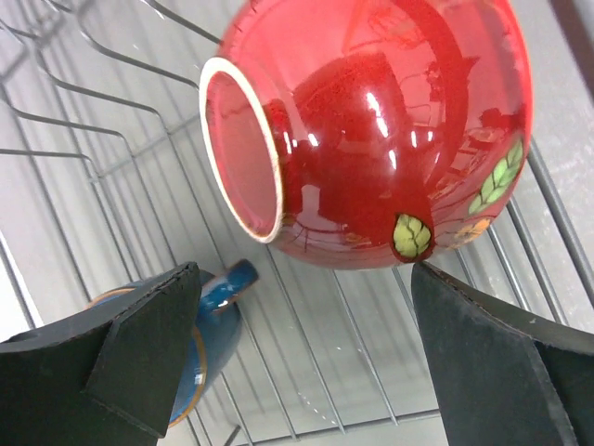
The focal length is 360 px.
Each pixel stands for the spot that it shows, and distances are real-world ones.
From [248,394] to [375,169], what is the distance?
0.663 ft

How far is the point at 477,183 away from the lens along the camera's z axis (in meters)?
0.098

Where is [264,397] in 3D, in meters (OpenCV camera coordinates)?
(-0.024, 0.113, 0.235)

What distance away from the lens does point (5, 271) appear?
31.6 cm

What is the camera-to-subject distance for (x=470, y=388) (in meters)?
0.094

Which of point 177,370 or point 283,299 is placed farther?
point 283,299

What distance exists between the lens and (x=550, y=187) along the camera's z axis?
16.4 centimetres

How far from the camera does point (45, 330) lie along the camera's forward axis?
81 millimetres

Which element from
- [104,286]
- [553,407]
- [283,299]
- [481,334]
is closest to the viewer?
[553,407]

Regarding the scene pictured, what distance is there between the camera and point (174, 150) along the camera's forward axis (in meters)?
0.236

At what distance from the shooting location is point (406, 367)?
0.198 meters

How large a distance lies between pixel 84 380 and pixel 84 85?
25.1 cm

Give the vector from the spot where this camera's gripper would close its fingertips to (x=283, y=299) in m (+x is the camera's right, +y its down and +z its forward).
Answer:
(-0.012, 0.027, 0.071)

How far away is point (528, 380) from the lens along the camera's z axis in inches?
2.72

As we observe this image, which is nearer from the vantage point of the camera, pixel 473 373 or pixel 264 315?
pixel 473 373

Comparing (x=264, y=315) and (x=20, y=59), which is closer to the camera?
(x=264, y=315)

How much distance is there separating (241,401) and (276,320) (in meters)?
0.067

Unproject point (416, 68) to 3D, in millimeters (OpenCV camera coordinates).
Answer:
(27, -37, 86)

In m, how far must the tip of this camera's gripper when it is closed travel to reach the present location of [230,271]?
0.046

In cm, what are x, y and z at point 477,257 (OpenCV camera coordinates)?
(8.7, 1.7, 17.9)

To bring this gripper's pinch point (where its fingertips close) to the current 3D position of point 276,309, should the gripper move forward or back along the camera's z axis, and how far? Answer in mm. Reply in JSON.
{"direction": "forward", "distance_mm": 74}

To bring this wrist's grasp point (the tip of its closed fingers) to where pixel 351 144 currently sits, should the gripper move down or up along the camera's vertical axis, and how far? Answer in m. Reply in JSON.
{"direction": "up", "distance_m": 0.039}

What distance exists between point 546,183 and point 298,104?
0.136 metres

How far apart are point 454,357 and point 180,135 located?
0.660 ft

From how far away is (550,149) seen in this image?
0.532 ft

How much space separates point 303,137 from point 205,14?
0.172 m

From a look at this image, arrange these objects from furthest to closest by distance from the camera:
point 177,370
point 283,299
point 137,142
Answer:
point 137,142
point 283,299
point 177,370
